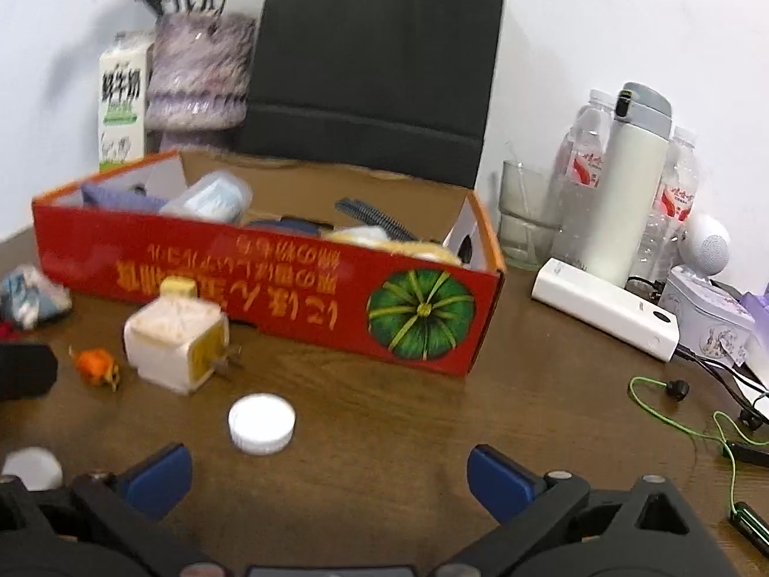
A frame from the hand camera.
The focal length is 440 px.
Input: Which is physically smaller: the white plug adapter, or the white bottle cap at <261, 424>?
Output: the white bottle cap
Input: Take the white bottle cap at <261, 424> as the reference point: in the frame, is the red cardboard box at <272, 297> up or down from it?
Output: up
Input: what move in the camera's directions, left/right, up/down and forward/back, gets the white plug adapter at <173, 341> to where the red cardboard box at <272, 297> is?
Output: right by 42 mm, up by 26 mm and forward by 51 mm
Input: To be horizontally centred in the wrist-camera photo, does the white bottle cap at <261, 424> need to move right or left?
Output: right
